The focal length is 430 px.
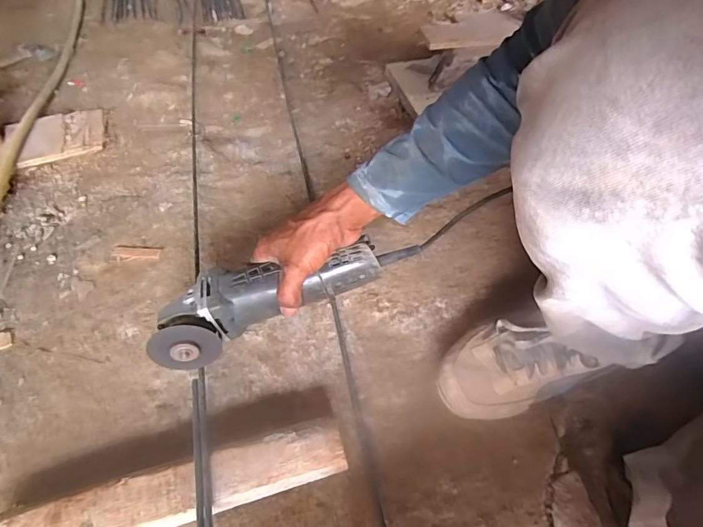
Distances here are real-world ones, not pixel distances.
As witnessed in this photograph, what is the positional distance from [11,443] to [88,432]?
3.26 inches

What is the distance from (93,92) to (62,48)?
0.862ft

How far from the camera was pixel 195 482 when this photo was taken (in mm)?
410

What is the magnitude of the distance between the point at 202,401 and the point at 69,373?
8.31 inches

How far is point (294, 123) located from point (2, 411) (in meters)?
0.768

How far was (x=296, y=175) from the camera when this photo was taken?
0.829 metres

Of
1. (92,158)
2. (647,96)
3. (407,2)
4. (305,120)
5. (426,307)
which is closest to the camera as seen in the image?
(647,96)

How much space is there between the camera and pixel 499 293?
0.572 meters

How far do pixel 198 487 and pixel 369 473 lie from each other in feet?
0.552

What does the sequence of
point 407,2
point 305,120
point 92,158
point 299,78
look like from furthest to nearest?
point 407,2, point 299,78, point 305,120, point 92,158

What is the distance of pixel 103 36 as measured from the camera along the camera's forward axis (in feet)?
4.492

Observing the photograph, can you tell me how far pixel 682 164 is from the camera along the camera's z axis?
133 millimetres

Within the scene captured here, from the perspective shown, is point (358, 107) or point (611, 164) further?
point (358, 107)

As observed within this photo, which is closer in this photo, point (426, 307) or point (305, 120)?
point (426, 307)

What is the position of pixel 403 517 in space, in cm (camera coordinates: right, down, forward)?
(5.0, 24.5, 41.4)

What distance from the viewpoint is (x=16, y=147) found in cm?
90.9

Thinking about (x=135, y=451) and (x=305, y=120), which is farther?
(x=305, y=120)

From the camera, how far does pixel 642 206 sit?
15.0 cm

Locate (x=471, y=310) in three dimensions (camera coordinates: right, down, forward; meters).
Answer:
(0.156, 0.060, 0.558)

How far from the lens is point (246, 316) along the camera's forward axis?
464mm

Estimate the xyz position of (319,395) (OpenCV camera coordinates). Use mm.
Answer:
(-38, 155, 507)

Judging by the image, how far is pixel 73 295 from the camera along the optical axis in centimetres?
63.6

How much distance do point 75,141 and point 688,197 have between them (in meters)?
1.069
